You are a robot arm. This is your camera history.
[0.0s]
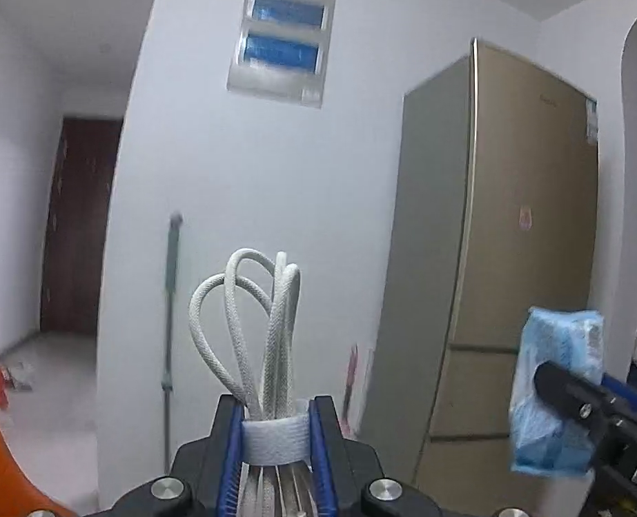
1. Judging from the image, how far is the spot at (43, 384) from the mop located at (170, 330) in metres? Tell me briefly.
About 1.91 m, straight-line.
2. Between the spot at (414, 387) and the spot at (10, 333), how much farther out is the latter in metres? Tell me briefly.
It's 1.64 m deeper.
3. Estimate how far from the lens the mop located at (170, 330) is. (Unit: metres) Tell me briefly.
The camera is 1.30 m from the mop located at (170, 330).
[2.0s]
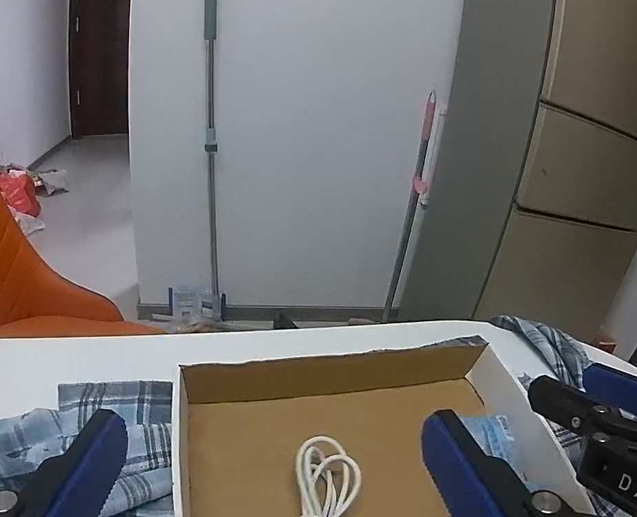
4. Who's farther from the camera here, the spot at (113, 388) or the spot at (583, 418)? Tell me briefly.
The spot at (113, 388) is deeper.
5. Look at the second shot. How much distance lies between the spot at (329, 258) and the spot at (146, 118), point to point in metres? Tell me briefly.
About 0.75 m, straight-line.
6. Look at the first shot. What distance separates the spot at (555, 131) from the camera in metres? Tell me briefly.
The depth is 1.06 m.
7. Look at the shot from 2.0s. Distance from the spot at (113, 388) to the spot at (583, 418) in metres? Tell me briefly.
Around 0.29 m.
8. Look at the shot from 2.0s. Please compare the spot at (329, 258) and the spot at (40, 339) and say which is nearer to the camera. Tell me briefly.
Looks like the spot at (40, 339).
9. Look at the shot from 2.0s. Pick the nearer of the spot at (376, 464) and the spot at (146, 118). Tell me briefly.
The spot at (376, 464).
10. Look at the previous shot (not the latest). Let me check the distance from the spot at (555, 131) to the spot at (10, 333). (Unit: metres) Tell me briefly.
3.80 m
